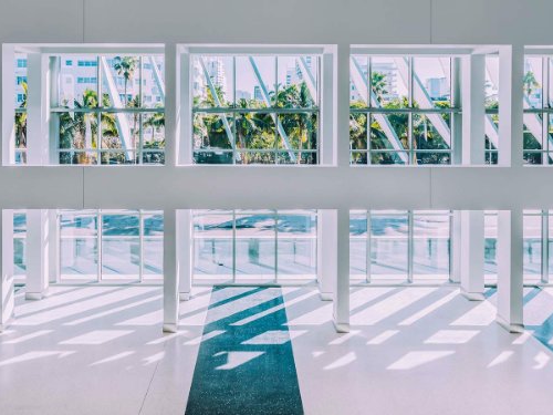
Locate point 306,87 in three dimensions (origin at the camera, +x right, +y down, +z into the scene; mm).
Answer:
(946, -3736, 16735)

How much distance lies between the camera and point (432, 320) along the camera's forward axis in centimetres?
1192

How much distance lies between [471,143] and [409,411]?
8.00m

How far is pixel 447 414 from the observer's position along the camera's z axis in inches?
292

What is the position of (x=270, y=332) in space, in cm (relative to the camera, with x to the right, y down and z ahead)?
(-13, 257, 1098)

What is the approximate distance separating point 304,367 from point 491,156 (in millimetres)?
11714

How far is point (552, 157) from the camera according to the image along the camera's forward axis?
16.7 m

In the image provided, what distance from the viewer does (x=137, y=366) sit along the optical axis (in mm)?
9042

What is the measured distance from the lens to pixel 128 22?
1065 centimetres

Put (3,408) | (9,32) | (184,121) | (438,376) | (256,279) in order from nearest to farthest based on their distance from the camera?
(3,408) < (438,376) < (9,32) < (184,121) < (256,279)

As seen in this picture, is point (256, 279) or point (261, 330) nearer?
point (261, 330)

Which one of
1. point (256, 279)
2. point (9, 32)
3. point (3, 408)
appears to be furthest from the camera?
point (256, 279)

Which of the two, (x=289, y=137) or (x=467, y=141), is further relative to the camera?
(x=289, y=137)

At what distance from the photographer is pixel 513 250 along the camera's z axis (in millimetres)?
11167

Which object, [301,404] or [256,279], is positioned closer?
[301,404]

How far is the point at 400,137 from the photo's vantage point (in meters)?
17.5

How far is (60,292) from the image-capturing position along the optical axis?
1405 cm

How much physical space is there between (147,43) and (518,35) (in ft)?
24.7

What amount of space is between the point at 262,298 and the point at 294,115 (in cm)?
603

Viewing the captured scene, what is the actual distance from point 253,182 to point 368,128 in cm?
601

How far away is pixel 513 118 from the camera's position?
11096mm

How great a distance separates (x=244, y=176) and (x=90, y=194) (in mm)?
3185

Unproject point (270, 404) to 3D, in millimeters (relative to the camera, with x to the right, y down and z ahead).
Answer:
(-89, 2817, 7639)
